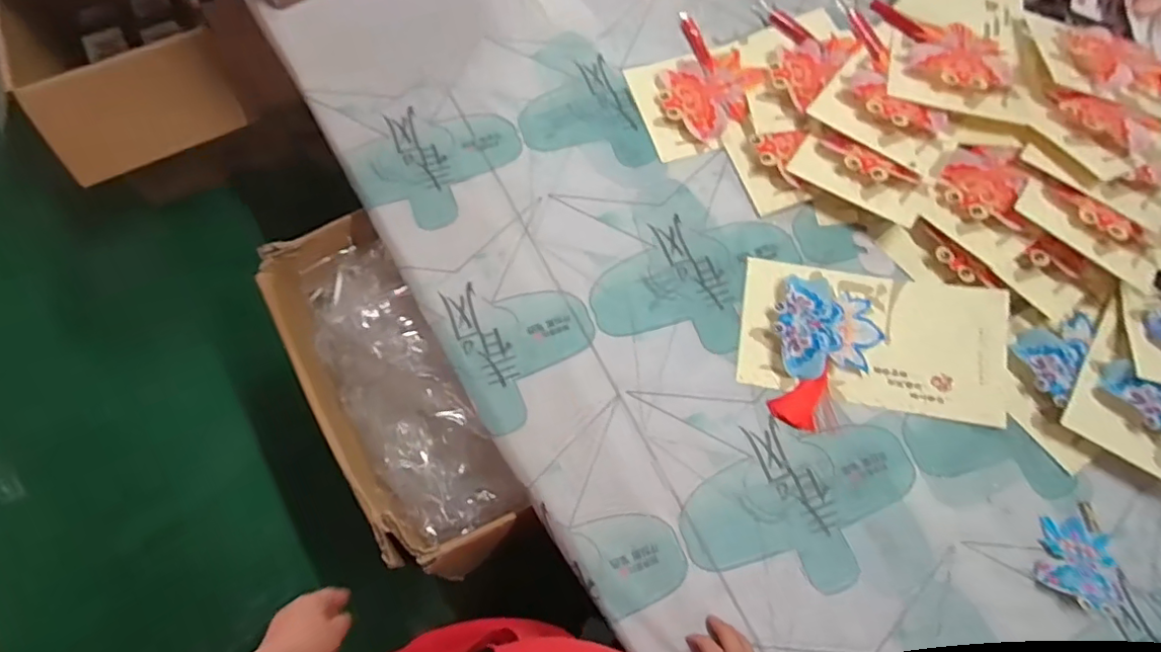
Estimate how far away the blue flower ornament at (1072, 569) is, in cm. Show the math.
Edges: (1080, 518), (1080, 604)
Physical size ≈ 9.6 cm
Apparent size = 604 - 518 = 86 px
Focal length ≈ 590 px
Distance = focal length × physical size / apparent size = 590 × 9.6 / 86 = 65.9 cm
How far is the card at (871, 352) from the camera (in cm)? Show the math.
Edges: (741, 324), (1007, 361)
Physical size ≈ 33.1 cm
Apparent size = √((1007 - 741)² + (361 - 324)²) = 269 px
Distance = focal length × physical size / apparent size = 590 × 33.1 / 269 = 72.6 cm
